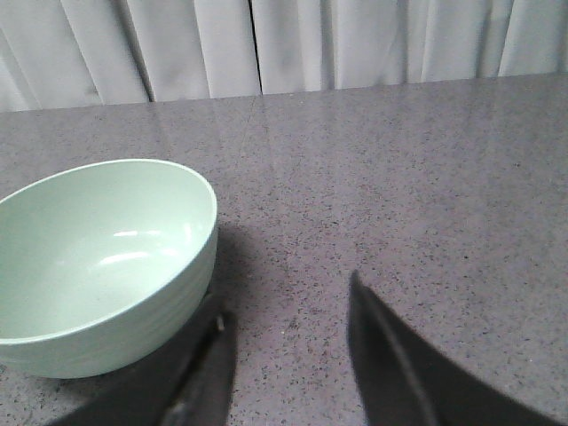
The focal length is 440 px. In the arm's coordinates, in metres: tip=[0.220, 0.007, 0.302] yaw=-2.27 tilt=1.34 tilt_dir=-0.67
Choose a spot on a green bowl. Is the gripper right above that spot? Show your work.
Green bowl: pixel (109, 243)
Going straight down, the gripper lands: below the picture
Error right in the picture ≈ -0.186 m
Error up in the picture ≈ 0.241 m
Picture right, in the arm's axes = (cos(yaw), sin(yaw)) = (cos(-2.27), sin(-2.27)) = (-0.644, -0.765)
Picture up, in the arm's axes = (-sin(yaw), cos(yaw)) = (0.765, -0.644)
Move = error right · picture right + error up · picture up = -0.186 · (-0.644, -0.765) + 0.241 · (0.765, -0.644) = (0.304, -0.013) m
New position = tip + move = (0.220, 0.007) + (0.304, -0.013) = (0.524, -0.006) m
Distance to move = √(0.304² + (-0.013)²) = 0.304 m
Lined up (within 0.02 m)? 0.304 ≥ 0.02, so no
